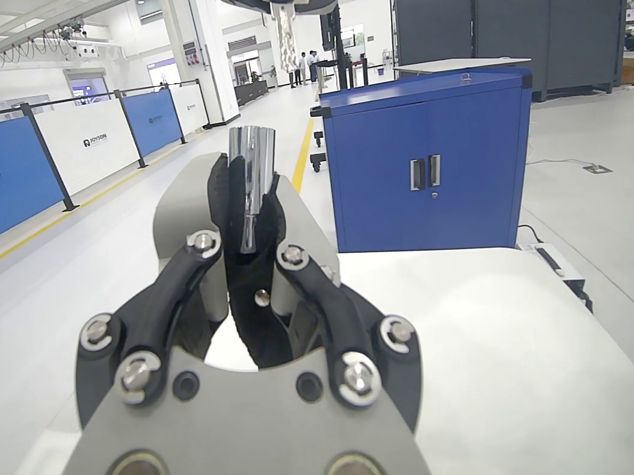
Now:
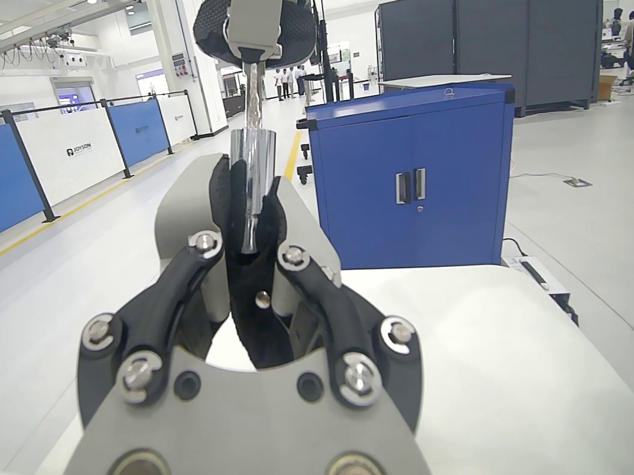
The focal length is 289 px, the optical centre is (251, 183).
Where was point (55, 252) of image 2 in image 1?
[76, 240]
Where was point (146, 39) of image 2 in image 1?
[157, 28]
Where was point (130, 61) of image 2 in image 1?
[141, 50]
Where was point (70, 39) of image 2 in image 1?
[82, 30]
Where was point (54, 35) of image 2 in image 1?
[66, 26]
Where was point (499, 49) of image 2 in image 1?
[519, 31]
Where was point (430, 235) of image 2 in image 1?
[444, 221]
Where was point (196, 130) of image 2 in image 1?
[208, 119]
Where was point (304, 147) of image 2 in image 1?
[317, 135]
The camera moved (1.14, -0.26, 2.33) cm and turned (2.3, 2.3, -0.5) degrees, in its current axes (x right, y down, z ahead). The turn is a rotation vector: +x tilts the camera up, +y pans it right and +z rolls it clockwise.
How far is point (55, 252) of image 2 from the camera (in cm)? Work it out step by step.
Match in image 1: (76, 240)
Lens distortion: small
Without the rotation = (76, 240) rotated by (-2.3, -2.3, 0.5) degrees = (58, 252)
Parallax in x = 58 − 55 = 3 px, too small to triangulate
Depth by eye ≈ 227.3 cm
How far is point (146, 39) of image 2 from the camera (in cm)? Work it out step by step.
Match in image 1: (157, 28)
Lens distortion: small
Without the rotation = (157, 28) rotated by (-2.3, -2.3, 0.5) degrees = (147, 40)
Parallax in x = 147 − 146 = 1 px, too small to triangulate
Depth by eye ≈ 616.0 cm
